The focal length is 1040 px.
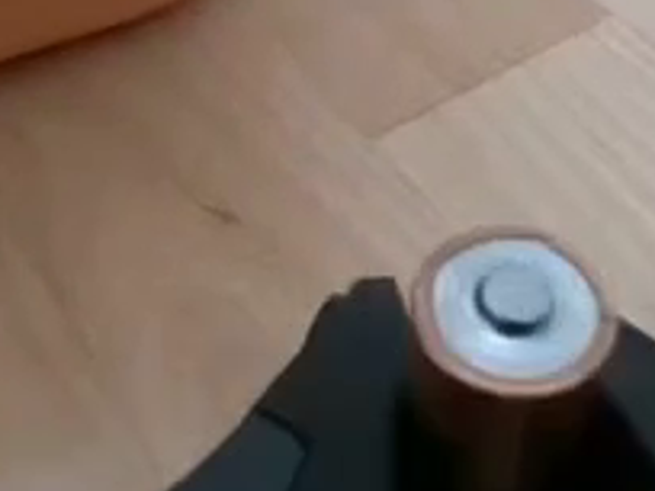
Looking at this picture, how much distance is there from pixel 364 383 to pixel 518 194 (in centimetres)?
6.6

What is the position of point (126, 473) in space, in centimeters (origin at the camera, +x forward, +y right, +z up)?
(11.9, -2.2, -2.5)

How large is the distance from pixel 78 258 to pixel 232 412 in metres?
0.031

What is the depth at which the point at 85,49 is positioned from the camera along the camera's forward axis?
0.521ft

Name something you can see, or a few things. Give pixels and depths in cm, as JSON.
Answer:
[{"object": "copper-coloured battery", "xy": [502, 322], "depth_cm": 8.0}]

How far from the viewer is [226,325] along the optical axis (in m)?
0.129

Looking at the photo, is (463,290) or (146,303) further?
(146,303)

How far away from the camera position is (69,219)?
14.1 cm

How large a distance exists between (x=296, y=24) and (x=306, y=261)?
0.149 feet

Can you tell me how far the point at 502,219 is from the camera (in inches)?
5.43

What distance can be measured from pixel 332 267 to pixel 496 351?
0.182 feet

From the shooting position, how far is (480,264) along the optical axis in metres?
0.084

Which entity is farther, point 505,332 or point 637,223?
point 637,223

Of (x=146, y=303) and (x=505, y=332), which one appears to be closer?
(x=505, y=332)

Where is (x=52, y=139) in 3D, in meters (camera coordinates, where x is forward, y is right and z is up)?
(0.149, -0.039, 0.015)

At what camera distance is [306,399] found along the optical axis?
7.8 cm

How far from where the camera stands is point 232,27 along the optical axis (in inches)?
6.33

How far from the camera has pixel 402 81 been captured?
0.153m
